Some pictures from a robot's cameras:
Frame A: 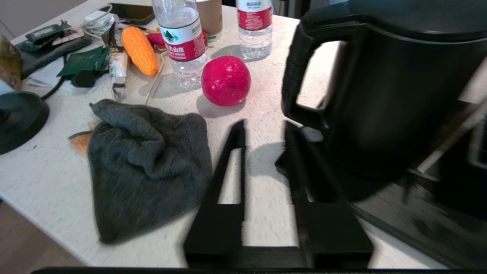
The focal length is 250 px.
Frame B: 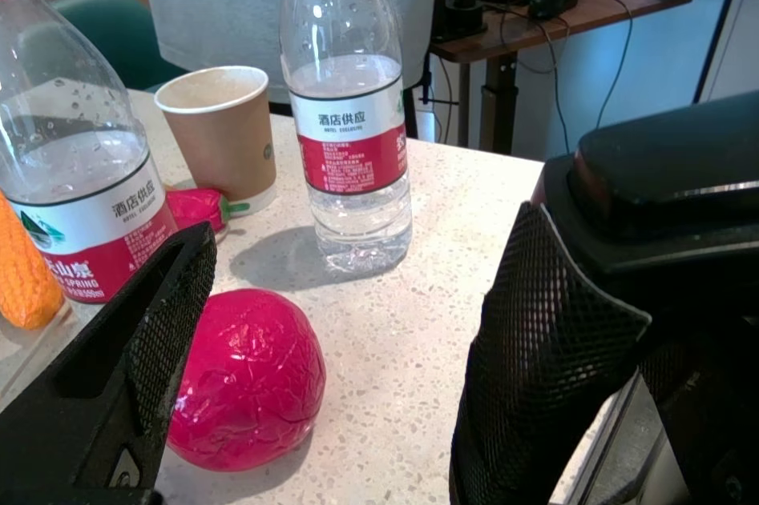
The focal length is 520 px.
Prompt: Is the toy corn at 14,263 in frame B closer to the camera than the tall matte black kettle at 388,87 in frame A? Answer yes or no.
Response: No.

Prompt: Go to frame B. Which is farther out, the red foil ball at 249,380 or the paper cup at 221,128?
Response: The paper cup.

